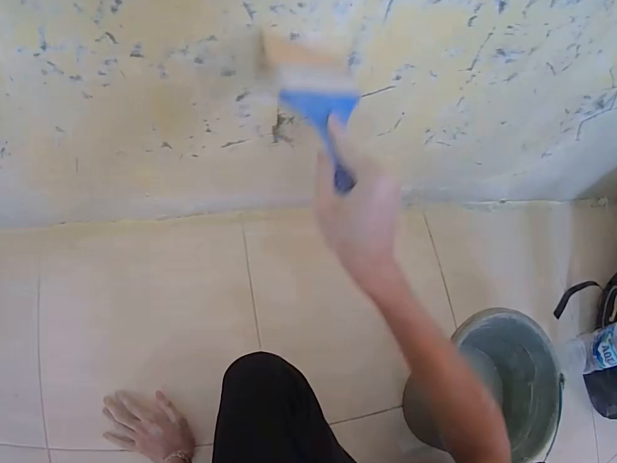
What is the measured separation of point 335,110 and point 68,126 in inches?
13.60

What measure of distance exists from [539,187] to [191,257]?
858 millimetres

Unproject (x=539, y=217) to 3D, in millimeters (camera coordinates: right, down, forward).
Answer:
(643, -36, 941)

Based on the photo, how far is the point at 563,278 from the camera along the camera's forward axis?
35.31 inches

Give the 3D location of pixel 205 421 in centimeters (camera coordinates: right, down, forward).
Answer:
(-17.2, 32.7, 59.1)

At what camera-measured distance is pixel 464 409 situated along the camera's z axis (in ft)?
0.979

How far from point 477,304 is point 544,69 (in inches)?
19.87

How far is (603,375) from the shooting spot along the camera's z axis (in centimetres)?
70.0

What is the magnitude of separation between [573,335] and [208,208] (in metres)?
0.934

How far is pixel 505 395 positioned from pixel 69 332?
0.817 meters

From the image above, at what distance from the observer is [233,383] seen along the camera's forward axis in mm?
465

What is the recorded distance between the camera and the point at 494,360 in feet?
2.226

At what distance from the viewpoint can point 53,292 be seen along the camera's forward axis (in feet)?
1.920

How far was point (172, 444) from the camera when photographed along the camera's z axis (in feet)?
1.717

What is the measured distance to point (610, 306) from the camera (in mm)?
754

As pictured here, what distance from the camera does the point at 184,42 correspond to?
359mm

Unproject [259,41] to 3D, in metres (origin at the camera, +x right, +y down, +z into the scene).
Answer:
(-0.051, -0.203, 0.379)

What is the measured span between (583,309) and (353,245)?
91.4 cm
